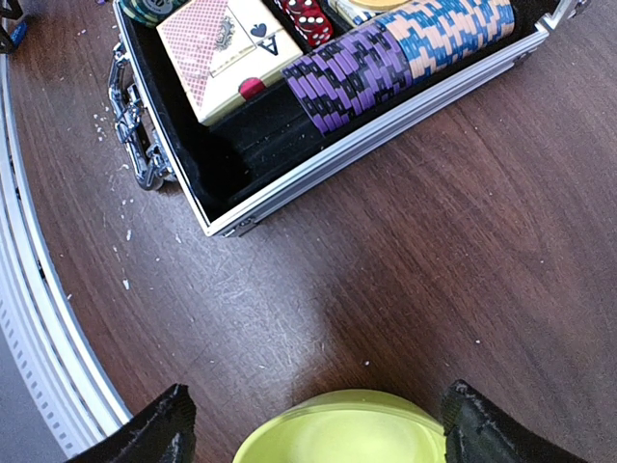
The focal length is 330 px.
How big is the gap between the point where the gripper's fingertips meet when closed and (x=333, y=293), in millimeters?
78

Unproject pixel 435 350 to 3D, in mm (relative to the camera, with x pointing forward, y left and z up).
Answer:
(155, -64, -63)

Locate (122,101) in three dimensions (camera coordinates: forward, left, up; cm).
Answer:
(19.4, 13.6, 9.1)

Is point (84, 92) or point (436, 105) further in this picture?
point (84, 92)

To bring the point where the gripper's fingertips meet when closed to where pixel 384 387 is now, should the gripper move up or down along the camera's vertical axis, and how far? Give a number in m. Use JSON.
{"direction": "down", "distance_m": 0.030}

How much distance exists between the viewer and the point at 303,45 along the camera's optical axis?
157 mm

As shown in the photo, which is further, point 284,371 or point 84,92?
point 84,92

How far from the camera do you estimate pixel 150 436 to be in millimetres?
64

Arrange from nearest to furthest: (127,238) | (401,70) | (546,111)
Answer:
1. (401,70)
2. (546,111)
3. (127,238)

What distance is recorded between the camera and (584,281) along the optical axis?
0.140 m

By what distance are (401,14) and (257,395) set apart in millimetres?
212

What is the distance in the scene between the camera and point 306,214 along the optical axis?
0.172m

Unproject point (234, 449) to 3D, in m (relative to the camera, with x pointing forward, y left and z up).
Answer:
(0.173, 0.050, -0.141)

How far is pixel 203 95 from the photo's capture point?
0.158 meters

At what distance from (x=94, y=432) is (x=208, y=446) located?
0.119 m

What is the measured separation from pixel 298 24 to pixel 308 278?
0.457 ft

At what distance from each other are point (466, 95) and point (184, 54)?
0.162 m

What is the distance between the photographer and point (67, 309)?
204mm

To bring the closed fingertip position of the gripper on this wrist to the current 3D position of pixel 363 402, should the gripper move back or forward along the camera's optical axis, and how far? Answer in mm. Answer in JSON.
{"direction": "forward", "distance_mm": 22}

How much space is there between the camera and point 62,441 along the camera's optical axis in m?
0.202

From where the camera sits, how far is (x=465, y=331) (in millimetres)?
153

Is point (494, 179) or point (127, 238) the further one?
point (127, 238)

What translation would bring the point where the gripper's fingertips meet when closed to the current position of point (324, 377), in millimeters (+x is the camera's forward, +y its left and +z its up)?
(73, -4, -26)

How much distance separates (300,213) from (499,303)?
0.117 metres

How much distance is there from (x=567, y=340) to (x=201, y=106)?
9.51 inches

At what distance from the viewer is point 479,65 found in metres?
0.125

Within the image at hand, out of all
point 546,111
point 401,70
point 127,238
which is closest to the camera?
point 401,70
